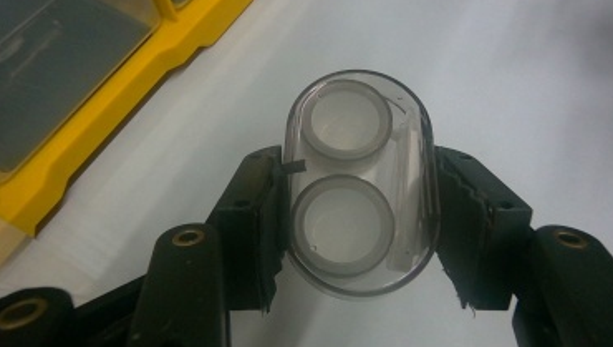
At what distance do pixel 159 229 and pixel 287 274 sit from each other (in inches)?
2.60

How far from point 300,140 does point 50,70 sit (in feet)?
0.430

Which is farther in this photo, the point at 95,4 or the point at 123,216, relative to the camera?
the point at 123,216

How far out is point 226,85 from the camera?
212 millimetres

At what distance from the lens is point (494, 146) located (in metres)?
0.194

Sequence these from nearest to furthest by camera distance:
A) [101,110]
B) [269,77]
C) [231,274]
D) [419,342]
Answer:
1. [231,274]
2. [419,342]
3. [101,110]
4. [269,77]

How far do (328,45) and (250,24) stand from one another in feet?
0.173

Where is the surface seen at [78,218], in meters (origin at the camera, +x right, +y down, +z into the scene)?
(-0.112, 0.022, 0.181)

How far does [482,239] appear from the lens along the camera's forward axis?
69mm

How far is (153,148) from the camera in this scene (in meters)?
0.196

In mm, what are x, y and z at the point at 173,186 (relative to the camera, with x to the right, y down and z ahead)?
(-68, 7, 187)

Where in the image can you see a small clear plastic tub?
(357,183)

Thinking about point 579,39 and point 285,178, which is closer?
point 285,178

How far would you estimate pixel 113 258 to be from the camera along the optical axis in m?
0.173

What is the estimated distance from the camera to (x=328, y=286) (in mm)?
85

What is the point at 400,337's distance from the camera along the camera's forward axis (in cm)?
15.7

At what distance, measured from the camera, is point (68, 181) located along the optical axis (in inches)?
7.44

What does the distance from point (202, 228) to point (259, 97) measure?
14.8 cm
